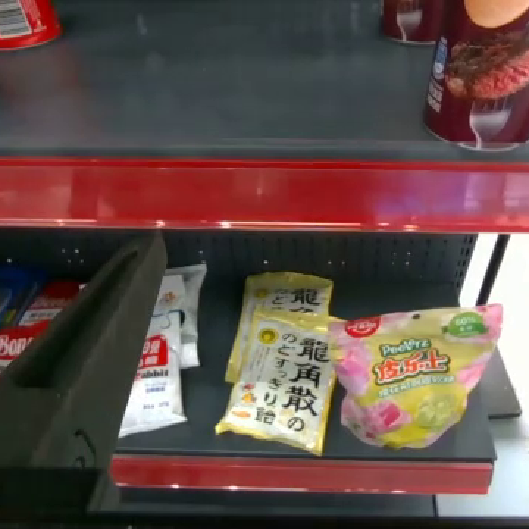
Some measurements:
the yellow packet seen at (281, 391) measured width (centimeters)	12
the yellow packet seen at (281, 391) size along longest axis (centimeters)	18
